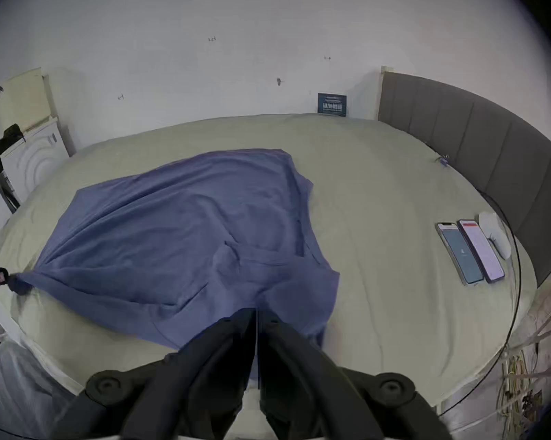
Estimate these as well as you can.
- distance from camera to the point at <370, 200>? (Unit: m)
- 0.358 m.
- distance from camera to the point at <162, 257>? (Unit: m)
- 0.231 m.
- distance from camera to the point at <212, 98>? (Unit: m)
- 0.909 m.
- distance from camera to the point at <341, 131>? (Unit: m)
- 0.684 m.
